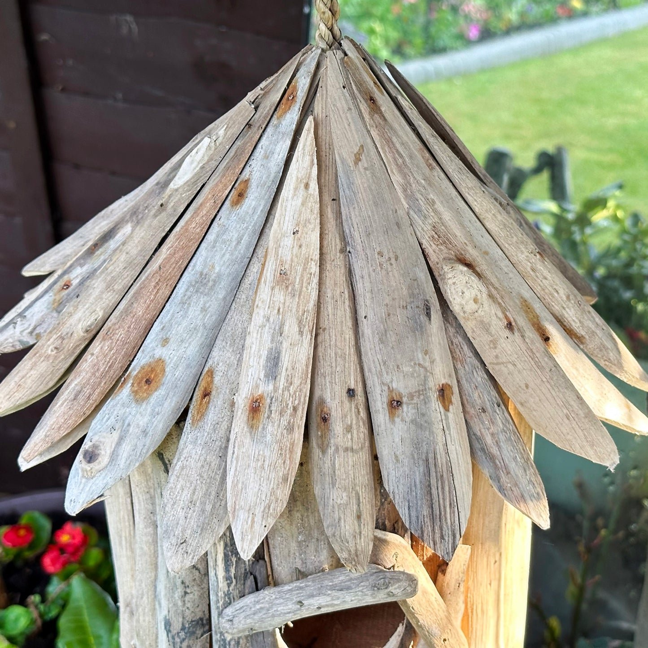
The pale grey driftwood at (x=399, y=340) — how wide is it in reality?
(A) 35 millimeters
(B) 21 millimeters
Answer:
A
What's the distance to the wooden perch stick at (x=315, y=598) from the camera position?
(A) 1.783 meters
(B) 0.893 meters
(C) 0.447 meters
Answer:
C
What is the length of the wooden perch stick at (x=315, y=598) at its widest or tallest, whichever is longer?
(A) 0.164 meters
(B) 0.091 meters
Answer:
B
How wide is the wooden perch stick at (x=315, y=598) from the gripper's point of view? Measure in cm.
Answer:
1.7 centimeters
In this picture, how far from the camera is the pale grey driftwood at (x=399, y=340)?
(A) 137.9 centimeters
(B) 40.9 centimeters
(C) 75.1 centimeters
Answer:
B
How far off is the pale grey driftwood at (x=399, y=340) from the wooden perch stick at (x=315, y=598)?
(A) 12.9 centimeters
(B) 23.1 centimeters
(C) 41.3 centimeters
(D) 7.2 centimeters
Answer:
A
